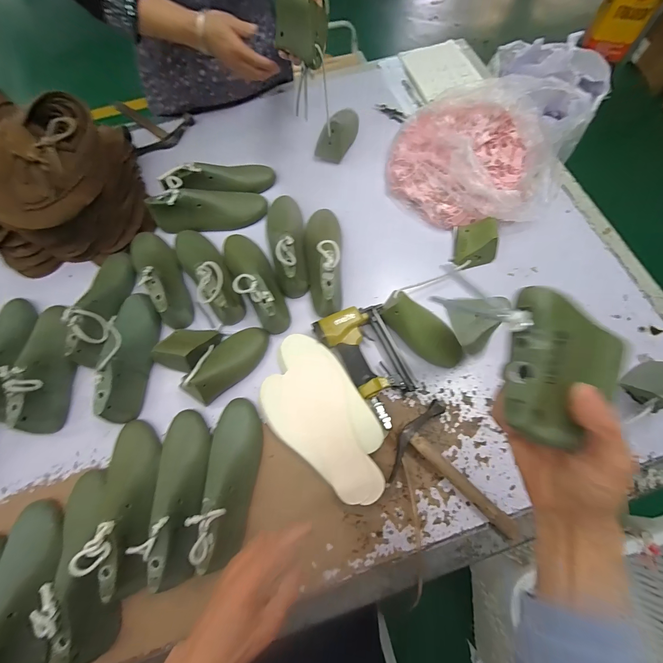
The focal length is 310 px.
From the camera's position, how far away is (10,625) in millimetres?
426

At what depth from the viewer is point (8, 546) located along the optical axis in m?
0.479

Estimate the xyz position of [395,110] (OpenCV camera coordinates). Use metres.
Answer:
(0.167, -0.579, 0.805)

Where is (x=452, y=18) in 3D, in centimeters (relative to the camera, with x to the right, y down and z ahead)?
(78.5, -203.2, 199.8)

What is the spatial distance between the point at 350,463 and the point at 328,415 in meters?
0.087

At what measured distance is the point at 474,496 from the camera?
0.487 meters

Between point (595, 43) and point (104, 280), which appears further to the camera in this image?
point (595, 43)

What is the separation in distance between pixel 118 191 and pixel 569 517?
85.8 centimetres

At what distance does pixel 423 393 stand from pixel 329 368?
7.19 inches

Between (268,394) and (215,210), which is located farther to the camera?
(215,210)

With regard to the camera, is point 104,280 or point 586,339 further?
point 104,280

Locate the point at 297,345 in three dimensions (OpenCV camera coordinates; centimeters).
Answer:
(-6.5, 2.7, 58.4)

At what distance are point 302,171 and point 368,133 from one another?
0.642 ft

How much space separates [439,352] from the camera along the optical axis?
593 mm

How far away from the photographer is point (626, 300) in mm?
623

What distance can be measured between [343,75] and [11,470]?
3.878 feet

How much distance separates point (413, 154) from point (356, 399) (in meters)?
0.573

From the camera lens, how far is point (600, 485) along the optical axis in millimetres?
218

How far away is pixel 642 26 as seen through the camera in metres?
1.692

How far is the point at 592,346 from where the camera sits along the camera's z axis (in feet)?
0.714

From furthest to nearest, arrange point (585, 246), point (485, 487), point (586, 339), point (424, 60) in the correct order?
point (424, 60) → point (585, 246) → point (485, 487) → point (586, 339)

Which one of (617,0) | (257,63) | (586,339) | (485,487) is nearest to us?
(586,339)

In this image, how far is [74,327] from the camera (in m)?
0.551
